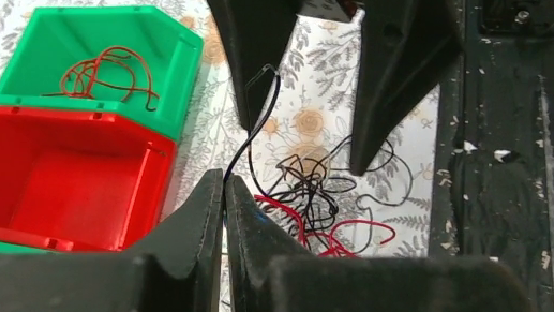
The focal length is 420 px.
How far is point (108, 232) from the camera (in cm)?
39.8
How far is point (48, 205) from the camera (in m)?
0.426
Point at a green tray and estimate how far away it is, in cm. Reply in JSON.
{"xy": [61, 36], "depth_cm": 47.1}
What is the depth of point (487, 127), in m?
0.374
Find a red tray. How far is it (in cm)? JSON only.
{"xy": [47, 179], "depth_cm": 44.0}
